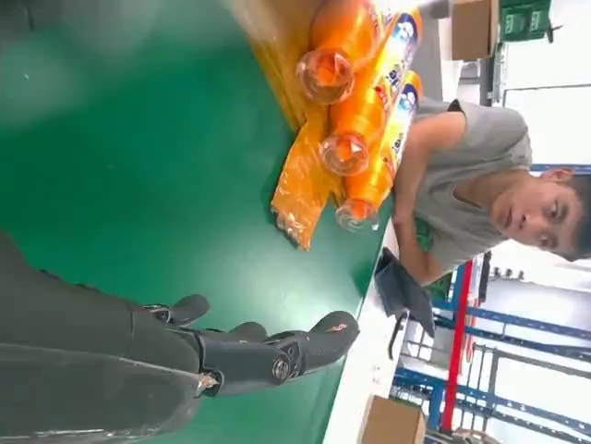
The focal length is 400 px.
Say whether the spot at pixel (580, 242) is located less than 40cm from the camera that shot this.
No

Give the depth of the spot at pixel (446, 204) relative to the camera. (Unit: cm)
99.9cm

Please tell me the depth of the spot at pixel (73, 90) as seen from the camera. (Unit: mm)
223mm

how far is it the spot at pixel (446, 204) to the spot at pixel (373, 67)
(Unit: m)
0.576m

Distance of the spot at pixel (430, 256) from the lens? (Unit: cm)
109.5cm

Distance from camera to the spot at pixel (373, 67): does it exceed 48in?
No

